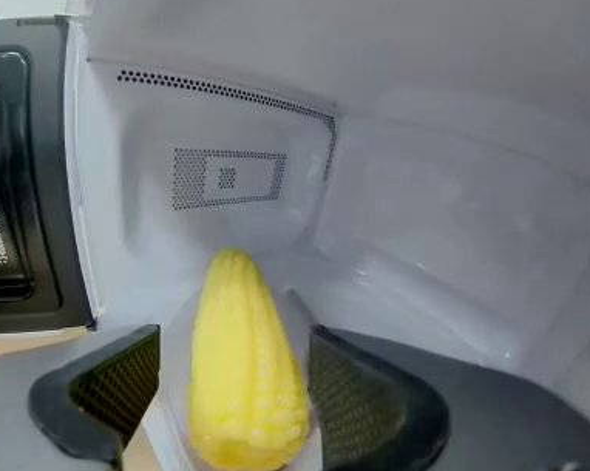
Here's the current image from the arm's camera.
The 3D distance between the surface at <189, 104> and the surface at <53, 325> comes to 21 cm.
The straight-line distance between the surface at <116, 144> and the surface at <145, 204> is 5 cm.
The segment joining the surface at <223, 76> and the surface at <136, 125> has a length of 7 cm.
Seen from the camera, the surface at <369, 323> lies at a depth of 21 cm.
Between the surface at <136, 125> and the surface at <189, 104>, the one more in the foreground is the surface at <136, 125>.
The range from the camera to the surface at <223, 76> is 13 cm.
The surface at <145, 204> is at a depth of 15 cm.
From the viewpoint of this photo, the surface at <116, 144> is 10 cm away.
